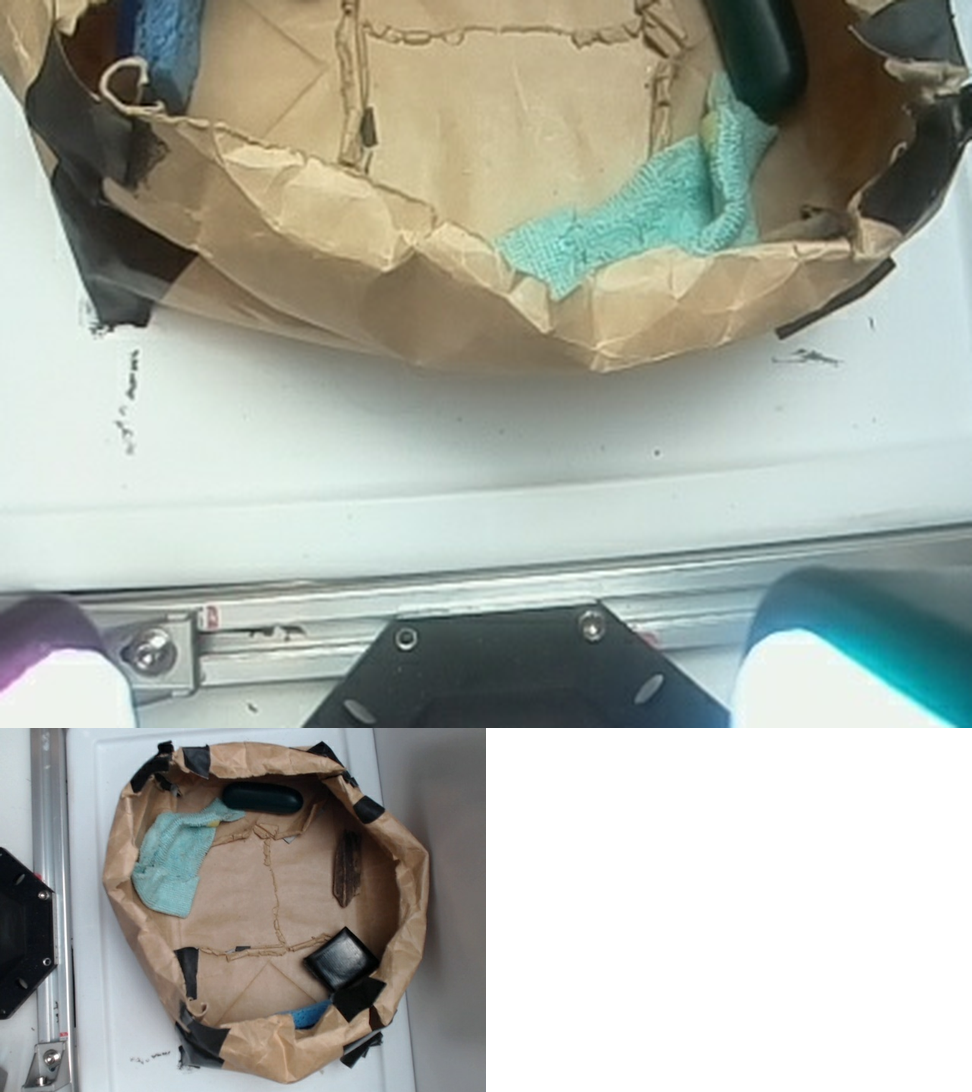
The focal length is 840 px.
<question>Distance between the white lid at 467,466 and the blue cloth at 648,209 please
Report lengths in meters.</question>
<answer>Roughly 0.106 m.</answer>
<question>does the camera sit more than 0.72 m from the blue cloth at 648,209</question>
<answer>No.</answer>
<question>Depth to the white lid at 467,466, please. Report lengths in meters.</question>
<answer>Roughly 0.291 m.</answer>
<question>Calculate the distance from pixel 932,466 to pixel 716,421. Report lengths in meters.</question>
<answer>Roughly 0.079 m.</answer>
